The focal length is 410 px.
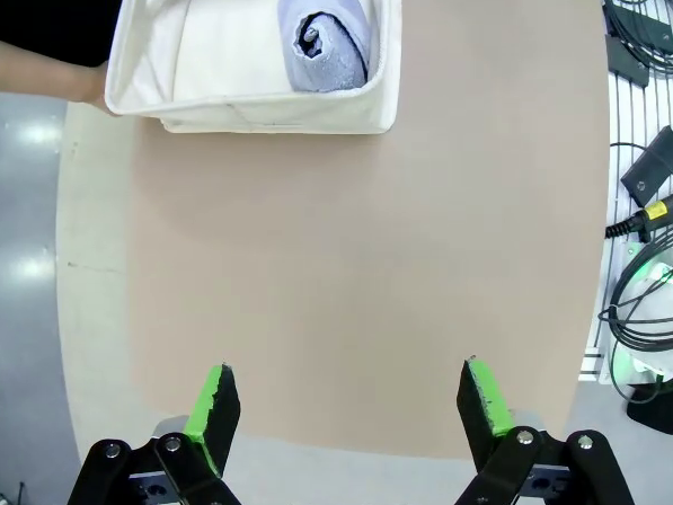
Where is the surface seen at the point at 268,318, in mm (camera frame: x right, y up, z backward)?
(-80, -78, -474)

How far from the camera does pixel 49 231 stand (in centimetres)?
151.7

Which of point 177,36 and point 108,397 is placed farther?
point 108,397

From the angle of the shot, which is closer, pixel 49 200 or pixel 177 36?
pixel 177 36

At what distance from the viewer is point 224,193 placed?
1.527ft

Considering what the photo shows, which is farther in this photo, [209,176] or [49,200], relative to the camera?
[49,200]

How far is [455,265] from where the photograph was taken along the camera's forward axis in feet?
1.450

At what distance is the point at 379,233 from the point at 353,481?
1.262 meters

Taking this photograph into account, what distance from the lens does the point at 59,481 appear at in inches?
66.20

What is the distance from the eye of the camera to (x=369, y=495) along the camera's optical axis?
1355 millimetres

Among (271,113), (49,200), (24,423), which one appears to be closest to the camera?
(271,113)

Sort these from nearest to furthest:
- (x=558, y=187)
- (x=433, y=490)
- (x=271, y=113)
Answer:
(x=271, y=113) < (x=558, y=187) < (x=433, y=490)

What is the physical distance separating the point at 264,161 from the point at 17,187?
71.89 inches

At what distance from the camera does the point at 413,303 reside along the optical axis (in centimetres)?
45.2

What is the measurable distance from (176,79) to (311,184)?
22.1 centimetres

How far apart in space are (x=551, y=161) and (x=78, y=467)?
2.366 m

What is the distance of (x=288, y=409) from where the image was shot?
483 millimetres

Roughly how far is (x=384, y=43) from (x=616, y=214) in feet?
1.586

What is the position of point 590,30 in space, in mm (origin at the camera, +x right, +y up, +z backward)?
(318, 282, -390)

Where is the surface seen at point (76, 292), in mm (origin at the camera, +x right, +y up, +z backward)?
(-1114, -164, -1498)

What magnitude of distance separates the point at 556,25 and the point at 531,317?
0.360m

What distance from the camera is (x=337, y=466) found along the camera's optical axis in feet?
4.463

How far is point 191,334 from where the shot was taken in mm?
489
